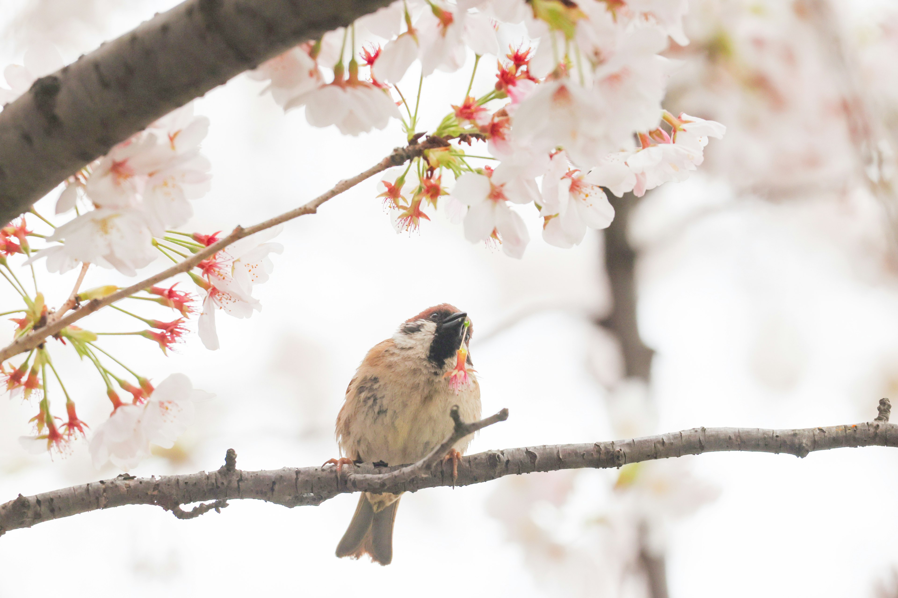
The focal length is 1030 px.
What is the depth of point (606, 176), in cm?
32.3
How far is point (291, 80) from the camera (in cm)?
29.2
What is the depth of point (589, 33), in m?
0.27
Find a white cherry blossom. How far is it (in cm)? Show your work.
Location: (146, 424)
Edges: (92, 461), (197, 390)
Size in the image = sqrt((197 - 92)**2 + (461 - 390)**2) = 127 px
True size ~ 4.1 cm
Depth = focal length * true size / size in the image = 1030 * 4.1 / 127 = 33.3 cm
